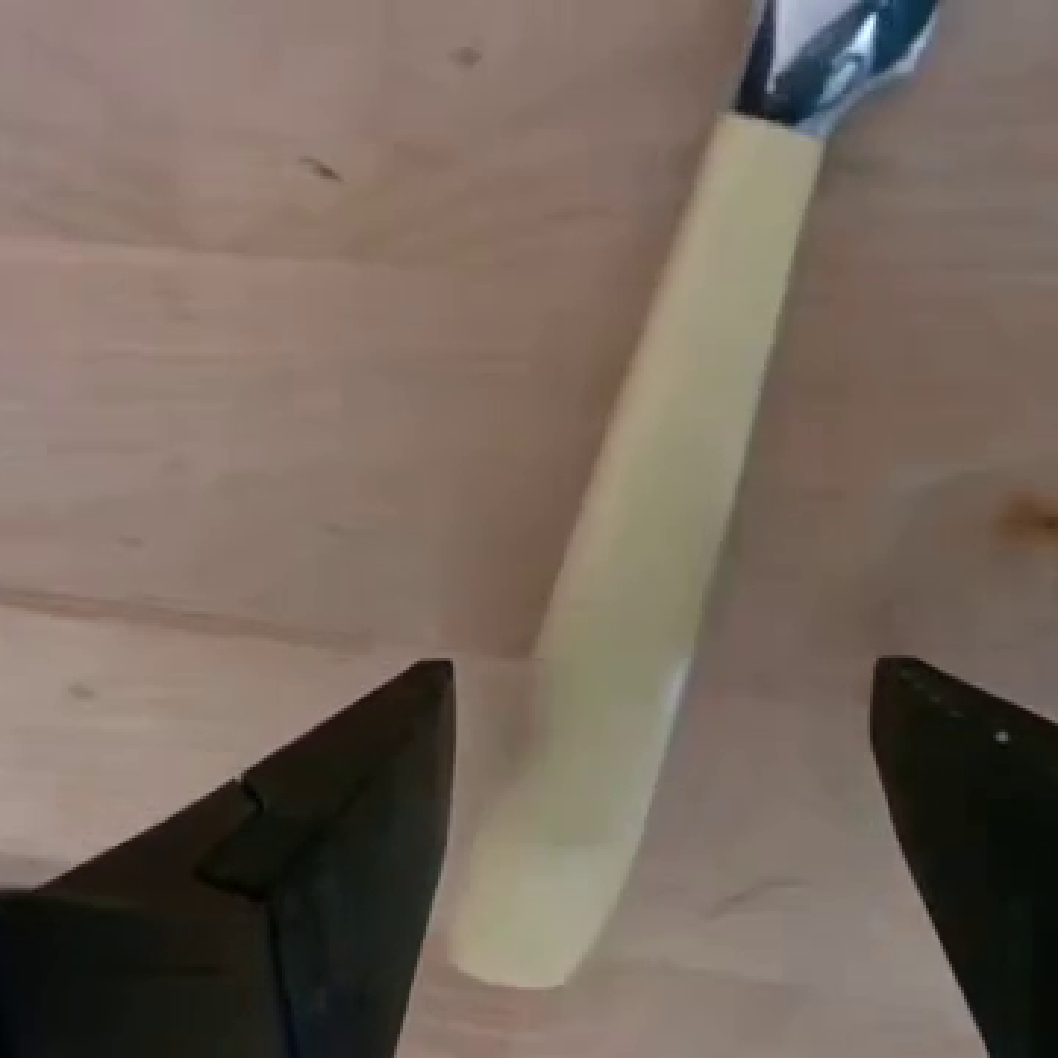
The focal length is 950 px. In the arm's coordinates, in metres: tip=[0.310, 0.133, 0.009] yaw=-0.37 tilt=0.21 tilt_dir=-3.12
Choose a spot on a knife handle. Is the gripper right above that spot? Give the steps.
Knife handle: pixel (636, 589)
Where the gripper would land: (663, 676)
Gap right in the picture ≈ -0.004 m
Gap up in the picture ≈ 0.010 m
Picture right, in the arm's axes = (cos(yaw), sin(yaw)) = (cos(-0.37), sin(-0.37)) = (0.932, -0.362)
Picture up, in the arm's axes = (-sin(yaw), cos(yaw)) = (0.362, 0.932)
Move = gap right × picture right + gap up × picture up = -0.004 × (0.932, -0.362) + 0.010 × (0.362, 0.932) = (0.000, 0.011) m
Target = tip + move = (0.310, 0.133) + (0.000, 0.011) = (0.310, 0.144) m
Distance to move = √(0.000² + 0.011²) = 0.011 m
Lined up (within 0.02 m)? 0.011 < 0.02, so yes
